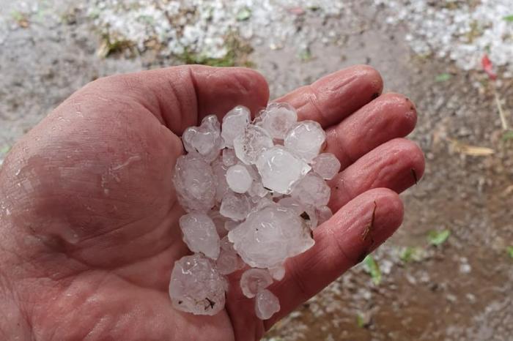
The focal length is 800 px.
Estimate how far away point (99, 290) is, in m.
0.26
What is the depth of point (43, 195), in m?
0.26
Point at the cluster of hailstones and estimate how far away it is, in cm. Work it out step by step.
Position in the image: (247, 204)
Opposite edges: (203, 314), (288, 105)
Apparent size = √((288 - 203)² + (314 - 105)²) = 226 px
Physical size ≈ 8.3 cm
Distance = focal length · physical size / apparent size = 800 · 8.3 / 226 = 29.4 cm
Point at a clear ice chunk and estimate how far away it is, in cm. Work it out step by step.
Position in the image: (270, 236)
Opposite edges: (234, 244), (309, 229)
Apparent size = √((309 - 234)² + (244 - 229)²) = 76 px
Physical size ≈ 2.7 cm
Distance = focal length · physical size / apparent size = 800 · 2.7 / 76 = 28.4 cm
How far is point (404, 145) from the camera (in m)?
0.29
